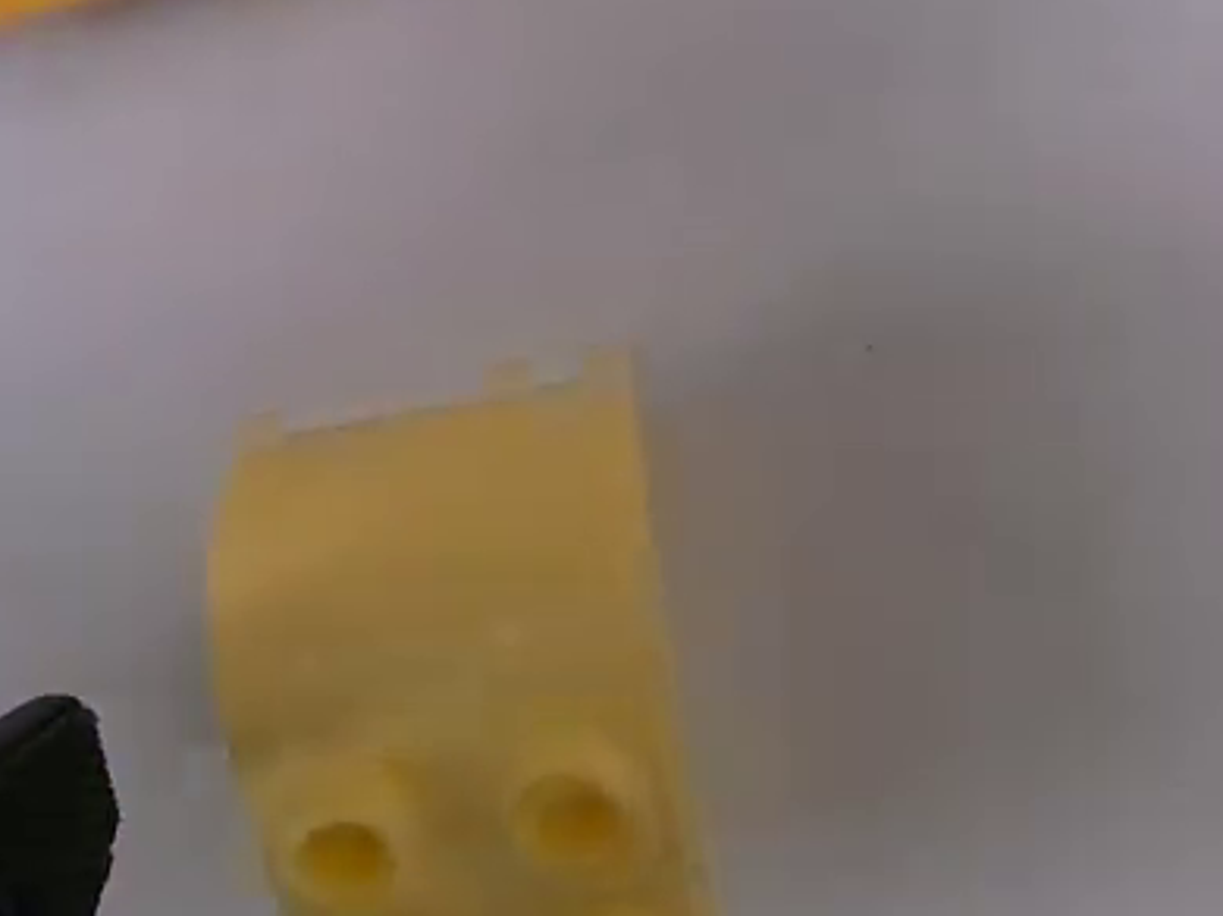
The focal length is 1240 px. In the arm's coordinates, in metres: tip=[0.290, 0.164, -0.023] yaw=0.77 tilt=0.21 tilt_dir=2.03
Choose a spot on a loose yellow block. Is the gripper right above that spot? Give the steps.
Loose yellow block: at (450, 625)
Spot straight below the gripper: (696, 760)
Gap right in the picture ≈ -0.017 m
Gap up in the picture ≈ 0.017 m
Picture right, in the arm's axes = (cos(yaw), sin(yaw)) = (cos(0.77), sin(0.77)) = (0.718, 0.696)
Picture up, in the arm's axes = (-sin(yaw), cos(yaw)) = (-0.696, 0.718)
Move = gap right × picture right + gap up × picture up = -0.017 × (0.718, 0.696) + 0.017 × (-0.696, 0.718) = (-0.024, 0.000) m
Target = tip + move = (0.290, 0.164) + (-0.024, 0.000) = (0.266, 0.164) m
Distance to move = √((-0.024)² + 0.000²) = 0.024 m
Lined up (within 0.02 m)? 0.024 ≥ 0.02, so no
